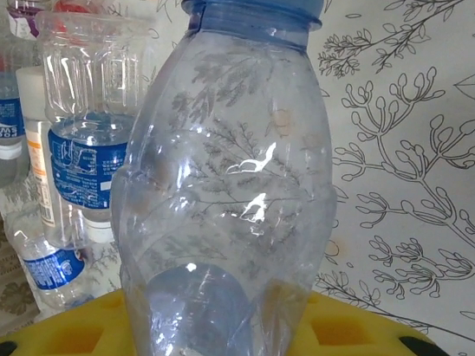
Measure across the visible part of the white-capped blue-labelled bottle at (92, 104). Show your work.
Physical size ~ 16.2 cm
Edge pixels: (92, 15), (92, 243)
Size in pixels = 243 - 15 = 228 px
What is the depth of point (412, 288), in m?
0.145
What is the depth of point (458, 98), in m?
0.116
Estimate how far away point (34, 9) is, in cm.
25.9
